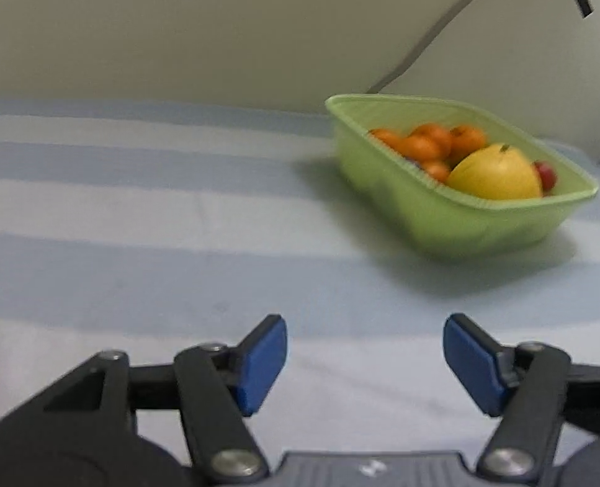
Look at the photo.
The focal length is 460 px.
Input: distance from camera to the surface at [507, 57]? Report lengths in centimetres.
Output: The camera is 46.7 centimetres from the surface at [507, 57].
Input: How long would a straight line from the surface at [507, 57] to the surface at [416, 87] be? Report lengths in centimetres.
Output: Around 12.1 centimetres, point to point.
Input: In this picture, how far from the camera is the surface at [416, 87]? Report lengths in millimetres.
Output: Roughly 477 millimetres from the viewpoint.
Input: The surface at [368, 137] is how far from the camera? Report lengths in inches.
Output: That's 10.9 inches.
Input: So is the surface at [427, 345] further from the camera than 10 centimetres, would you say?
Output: yes
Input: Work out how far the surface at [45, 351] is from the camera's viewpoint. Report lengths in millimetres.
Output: The surface at [45, 351] sits about 177 millimetres away.
